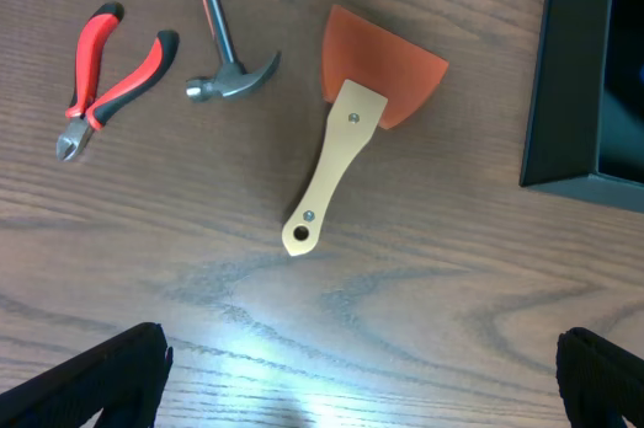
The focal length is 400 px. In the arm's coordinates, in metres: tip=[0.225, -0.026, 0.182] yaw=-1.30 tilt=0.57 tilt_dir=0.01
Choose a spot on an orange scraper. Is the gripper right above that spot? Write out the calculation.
Orange scraper: at (383, 73)
Where the gripper would land: (318, 278)
Offset right in the picture ≈ 0.044 m
Offset up in the picture ≈ 0.150 m
Picture right, in the arm's axes = (cos(yaw), sin(yaw)) = (cos(-1.30), sin(-1.30)) = (0.267, -0.964)
Picture up, in the arm's axes = (-sin(yaw), cos(yaw)) = (0.964, 0.267)
Move = offset right × picture right + offset up × picture up = 0.044 × (0.267, -0.964) + 0.150 × (0.964, 0.267) = (0.156, -0.002) m
Target = tip + move = (0.225, -0.026) + (0.156, -0.002) = (0.381, -0.028) m
Distance to move = √(0.156² + (-0.002)²) = 0.156 m
Lined up (within 0.02 m)? 0.156 ≥ 0.02, so no
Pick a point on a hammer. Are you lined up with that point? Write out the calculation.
Hammer: at (233, 83)
Where the gripper would land: (318, 278)
Offset right in the picture ≈ -0.062 m
Offset up in the picture ≈ 0.133 m
Picture right, in the arm's axes = (cos(yaw), sin(yaw)) = (cos(-1.30), sin(-1.30)) = (0.267, -0.964)
Picture up, in the arm's axes = (-sin(yaw), cos(yaw)) = (0.964, 0.267)
Move = offset right × picture right + offset up × picture up = -0.062 × (0.267, -0.964) + 0.133 × (0.964, 0.267) = (0.112, 0.095) m
Target = tip + move = (0.225, -0.026) + (0.112, 0.095) = (0.337, 0.069) m
Distance to move = √(0.112² + 0.095²) = 0.147 m
Lined up (within 0.02 m)? 0.147 ≥ 0.02, so no
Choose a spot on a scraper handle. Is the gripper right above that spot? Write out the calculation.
Scraper handle: at (358, 106)
Where the gripper would land: (318, 278)
Offset right in the picture ≈ 0.024 m
Offset up in the picture ≈ 0.121 m
Picture right, in the arm's axes = (cos(yaw), sin(yaw)) = (cos(-1.30), sin(-1.30)) = (0.267, -0.964)
Picture up, in the arm's axes = (-sin(yaw), cos(yaw)) = (0.964, 0.267)
Move = offset right × picture right + offset up × picture up = 0.024 × (0.267, -0.964) + 0.121 × (0.964, 0.267) = (0.123, 0.009) m
Target = tip + move = (0.225, -0.026) + (0.123, 0.009) = (0.348, -0.017) m
Distance to move = √(0.123² + 0.009²) = 0.123 m
Lined up (within 0.02 m)? 0.123 ≥ 0.02, so no
